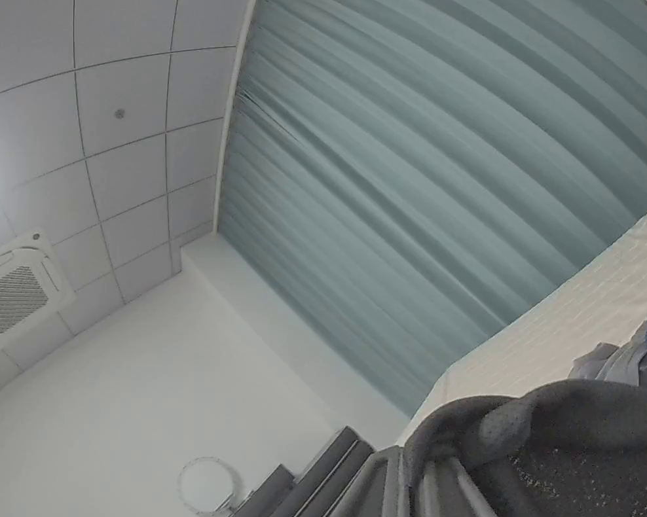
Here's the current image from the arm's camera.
* **less depth (the spot at pixel [224, 316] vs the spot at pixel [255, 0]):** spot at pixel [255, 0]
* **the spot at pixel [337, 30] observed depth (m):** 1.76
* **the spot at pixel [255, 0] / the spot at pixel [337, 30] distance (m):** 0.75
* **sensor-to-spot at pixel [200, 138] distance (m):** 2.70
